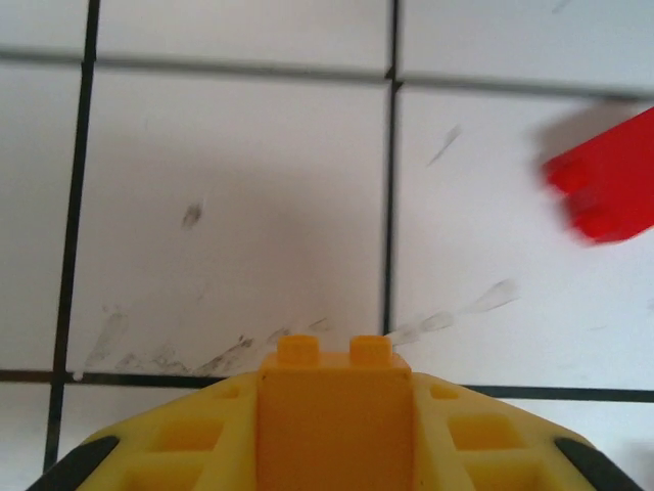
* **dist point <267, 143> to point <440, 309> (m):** 0.08
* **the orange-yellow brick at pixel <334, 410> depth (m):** 0.09
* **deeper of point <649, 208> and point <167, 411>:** point <649, 208>
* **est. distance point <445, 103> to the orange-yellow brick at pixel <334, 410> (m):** 0.10
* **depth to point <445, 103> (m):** 0.13
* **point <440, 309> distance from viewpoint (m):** 0.13
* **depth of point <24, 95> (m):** 0.13
